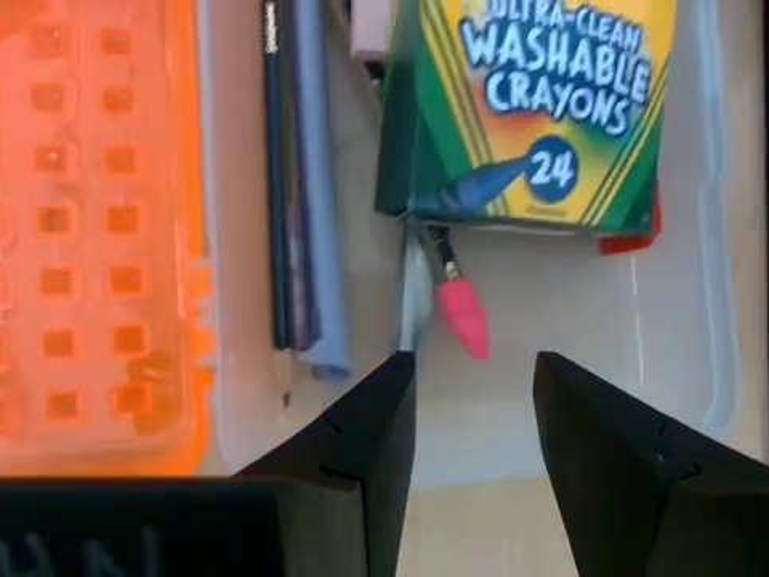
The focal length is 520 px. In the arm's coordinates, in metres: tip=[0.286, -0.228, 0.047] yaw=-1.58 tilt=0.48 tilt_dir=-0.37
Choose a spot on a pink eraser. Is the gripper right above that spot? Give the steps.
Pink eraser: pixel (455, 290)
Where the gripper would land: (427, 372)
Gap right in the picture ≈ 0.005 m
Gap up in the picture ≈ 0.024 m
Picture right, in the arm's axes = (cos(yaw), sin(yaw)) = (cos(-1.58), sin(-1.58)) = (-0.009, -1.000)
Picture up, in the arm's axes = (-sin(yaw), cos(yaw)) = (1.000, -0.009)
Move = gap right · picture right + gap up · picture up = 0.005 · (-0.009, -1.000) + 0.024 · (1.000, -0.009) = (0.024, -0.005) m
New position = tip + move = (0.286, -0.228) + (0.024, -0.005) = (0.310, -0.233) m
Length of the move = √(0.024² + (-0.005)²) = 0.025 m
Lined up (within 0.02 m)? 0.025 ≥ 0.02, so no
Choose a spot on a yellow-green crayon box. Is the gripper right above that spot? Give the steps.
Yellow-green crayon box: pixel (526, 82)
Where the gripper would land: (427, 372)
Gap right in the picture ≈ 0.017 m
Gap up in the picture ≈ 0.073 m
Picture right, in the arm's axes = (cos(yaw), sin(yaw)) = (cos(-1.58), sin(-1.58)) = (-0.009, -1.000)
Picture up, in the arm's axes = (-sin(yaw), cos(yaw)) = (1.000, -0.009)
Move = gap right · picture right + gap up · picture up = 0.017 · (-0.009, -1.000) + 0.073 · (1.000, -0.009) = (0.073, -0.018) m
New position = tip + move = (0.286, -0.228) + (0.073, -0.018) = (0.359, -0.246) m
Length of the move = √(0.073² + (-0.018)²) = 0.075 m
Lined up (within 0.02 m)? 0.075 ≥ 0.02, so no
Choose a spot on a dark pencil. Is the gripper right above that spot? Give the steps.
Dark pencil: pixel (273, 56)
Where the gripper would land: (427, 372)
Gap right in the picture ≈ -0.048 m
Gap up in the picture ≈ 0.090 m
Picture right, in the arm's axes = (cos(yaw), sin(yaw)) = (cos(-1.58), sin(-1.58)) = (-0.009, -1.000)
Picture up, in the arm's axes = (-sin(yaw), cos(yaw)) = (1.000, -0.009)
Move = gap right · picture right + gap up · picture up = -0.048 · (-0.009, -1.000) + 0.090 · (1.000, -0.009) = (0.090, 0.047) m
New position = tip + move = (0.286, -0.228) + (0.090, 0.047) = (0.376, -0.181) m
Length of the move = √(0.090² + 0.047²) = 0.102 m
Lined up (within 0.02 m)? 0.102 ≥ 0.02, so no
